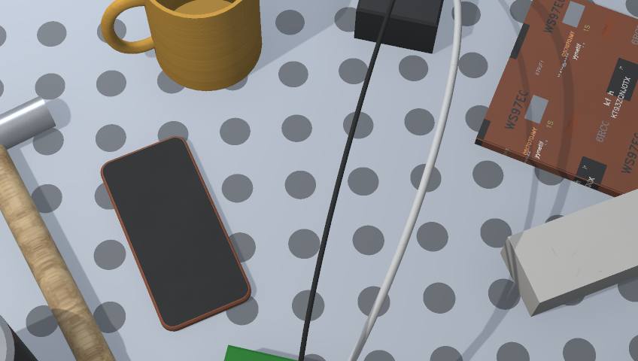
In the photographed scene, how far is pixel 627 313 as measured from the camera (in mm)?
861

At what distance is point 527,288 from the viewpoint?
842 mm

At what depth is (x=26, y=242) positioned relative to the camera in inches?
33.51

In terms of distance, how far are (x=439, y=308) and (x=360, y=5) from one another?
0.249m

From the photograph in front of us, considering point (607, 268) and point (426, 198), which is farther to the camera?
point (426, 198)

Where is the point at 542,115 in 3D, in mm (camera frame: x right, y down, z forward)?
(180, -52, 915)

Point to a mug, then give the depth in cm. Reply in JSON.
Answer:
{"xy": [195, 39], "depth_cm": 85.7}

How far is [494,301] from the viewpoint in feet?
2.832

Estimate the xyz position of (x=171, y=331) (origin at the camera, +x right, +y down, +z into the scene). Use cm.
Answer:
(-11.0, 11.2, 84.8)

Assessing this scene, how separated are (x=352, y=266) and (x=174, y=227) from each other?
14.0 cm

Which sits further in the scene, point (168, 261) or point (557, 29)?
point (557, 29)

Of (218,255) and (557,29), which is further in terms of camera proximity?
(557,29)

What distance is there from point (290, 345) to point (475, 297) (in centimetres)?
14.5

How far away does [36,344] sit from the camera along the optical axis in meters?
0.845

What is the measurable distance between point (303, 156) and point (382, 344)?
0.165 meters

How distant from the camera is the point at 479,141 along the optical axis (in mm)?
909

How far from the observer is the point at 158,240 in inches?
34.26

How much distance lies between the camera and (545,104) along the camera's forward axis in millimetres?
919
